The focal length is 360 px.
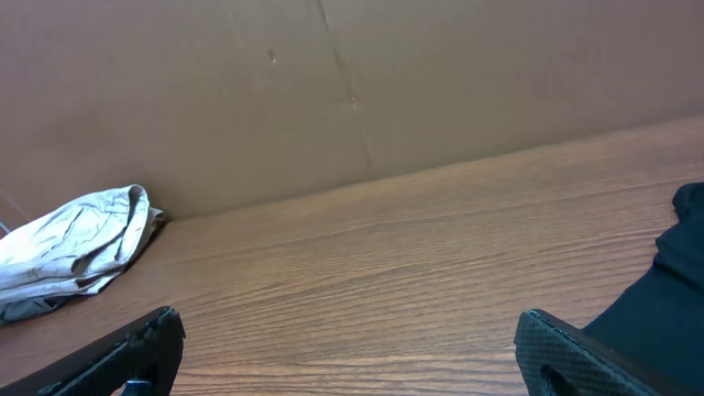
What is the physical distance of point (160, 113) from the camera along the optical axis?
64.9 cm

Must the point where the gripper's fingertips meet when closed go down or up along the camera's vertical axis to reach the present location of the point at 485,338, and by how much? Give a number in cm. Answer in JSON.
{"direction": "down", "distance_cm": 8.3}

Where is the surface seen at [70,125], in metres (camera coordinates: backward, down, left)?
(-0.686, -0.137, 0.540)

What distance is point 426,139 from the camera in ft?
2.001

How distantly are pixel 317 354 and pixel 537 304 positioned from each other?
20.3 cm

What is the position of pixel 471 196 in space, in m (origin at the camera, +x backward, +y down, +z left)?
(-0.504, 0.000, -0.173)

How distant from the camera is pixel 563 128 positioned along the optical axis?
571 mm

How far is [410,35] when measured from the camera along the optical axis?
0.535 metres

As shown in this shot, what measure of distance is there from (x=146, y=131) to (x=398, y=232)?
51.9 centimetres

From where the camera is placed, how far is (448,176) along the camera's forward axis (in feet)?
1.897

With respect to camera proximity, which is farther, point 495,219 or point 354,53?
point 354,53

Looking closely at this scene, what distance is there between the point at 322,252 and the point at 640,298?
338mm

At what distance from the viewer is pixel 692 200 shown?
33.7 cm

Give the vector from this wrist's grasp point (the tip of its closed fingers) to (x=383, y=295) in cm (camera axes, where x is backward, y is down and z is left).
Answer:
(-28.3, 6.9, -3.7)

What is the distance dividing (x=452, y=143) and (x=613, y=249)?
0.313 m

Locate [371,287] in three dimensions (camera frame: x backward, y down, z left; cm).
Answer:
(-39.4, 10.0, -2.5)

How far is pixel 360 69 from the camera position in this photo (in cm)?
56.8

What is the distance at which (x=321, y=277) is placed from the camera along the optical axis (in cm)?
43.7

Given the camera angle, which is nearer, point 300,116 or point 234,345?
point 234,345

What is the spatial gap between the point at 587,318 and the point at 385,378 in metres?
0.170

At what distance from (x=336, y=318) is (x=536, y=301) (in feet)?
0.622

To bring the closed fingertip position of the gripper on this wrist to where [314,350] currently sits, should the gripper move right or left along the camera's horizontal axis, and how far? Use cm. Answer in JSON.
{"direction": "left", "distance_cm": 3.3}

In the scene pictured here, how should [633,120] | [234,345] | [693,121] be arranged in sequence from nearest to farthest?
[234,345] < [693,121] < [633,120]

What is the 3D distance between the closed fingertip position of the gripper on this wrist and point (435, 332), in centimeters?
25.0

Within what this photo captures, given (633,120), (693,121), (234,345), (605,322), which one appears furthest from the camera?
(633,120)

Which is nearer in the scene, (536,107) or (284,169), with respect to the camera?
(536,107)

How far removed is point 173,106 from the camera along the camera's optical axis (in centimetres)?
63.8
